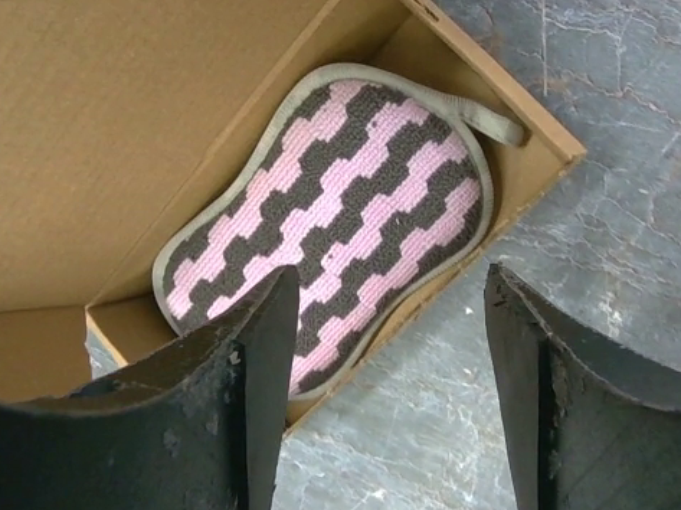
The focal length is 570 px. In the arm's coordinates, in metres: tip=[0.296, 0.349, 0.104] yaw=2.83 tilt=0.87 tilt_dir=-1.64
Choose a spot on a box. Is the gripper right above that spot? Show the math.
Box: pixel (134, 12)
Where the gripper would land: (439, 250)
Offset right in the picture ~ -0.060 m
Offset up in the picture ~ 0.070 m
Picture right, in the arm's axes = (cos(yaw), sin(yaw)) = (cos(2.83), sin(2.83)) = (-0.952, 0.307)
Picture up, in the arm's axes = (-sin(yaw), cos(yaw)) = (-0.307, -0.952)
Move = offset right * picture right + offset up * picture up = -0.060 * (-0.952, 0.307) + 0.070 * (-0.307, -0.952) = (0.036, -0.085) m
Goal = tip + move = (0.296, 0.349) + (0.036, -0.085) = (0.332, 0.264) m
Length of the move = sqrt(0.036**2 + (-0.085)**2) = 0.092 m
Lined up (within 0.02 m)? 0.092 >= 0.02, so no
